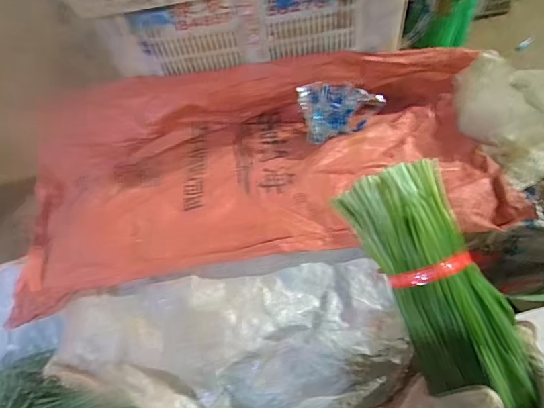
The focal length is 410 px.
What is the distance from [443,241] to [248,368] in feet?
1.345

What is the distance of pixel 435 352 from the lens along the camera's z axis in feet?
1.158

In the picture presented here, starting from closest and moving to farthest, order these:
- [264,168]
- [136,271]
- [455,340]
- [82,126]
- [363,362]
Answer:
[455,340], [363,362], [136,271], [264,168], [82,126]

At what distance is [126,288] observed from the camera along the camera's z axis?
0.691 meters

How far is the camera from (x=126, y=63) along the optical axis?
2.796 feet

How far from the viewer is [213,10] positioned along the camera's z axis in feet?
2.510

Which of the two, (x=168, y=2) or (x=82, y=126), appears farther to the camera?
(x=82, y=126)

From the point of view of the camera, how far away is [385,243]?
378 mm

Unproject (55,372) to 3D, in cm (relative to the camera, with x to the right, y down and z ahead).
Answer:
(-36.1, 28.1, 69.0)

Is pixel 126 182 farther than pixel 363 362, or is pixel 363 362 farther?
pixel 126 182

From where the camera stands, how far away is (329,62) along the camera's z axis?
0.846m

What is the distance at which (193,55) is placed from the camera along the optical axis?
852 millimetres

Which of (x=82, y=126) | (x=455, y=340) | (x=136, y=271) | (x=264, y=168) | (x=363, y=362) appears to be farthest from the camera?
(x=82, y=126)

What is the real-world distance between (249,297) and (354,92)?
417mm

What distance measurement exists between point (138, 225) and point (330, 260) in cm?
34.9

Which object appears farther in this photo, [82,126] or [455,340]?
[82,126]

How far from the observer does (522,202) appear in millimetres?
671

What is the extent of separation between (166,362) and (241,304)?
0.468ft

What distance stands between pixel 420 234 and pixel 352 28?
575mm

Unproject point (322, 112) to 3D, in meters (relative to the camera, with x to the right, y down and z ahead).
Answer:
(0.097, -0.177, 0.799)

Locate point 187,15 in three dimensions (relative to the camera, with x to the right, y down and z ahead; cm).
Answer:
(-15.9, -35.3, 77.5)

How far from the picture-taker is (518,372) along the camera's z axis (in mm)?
340

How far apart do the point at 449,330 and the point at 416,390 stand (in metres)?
0.074
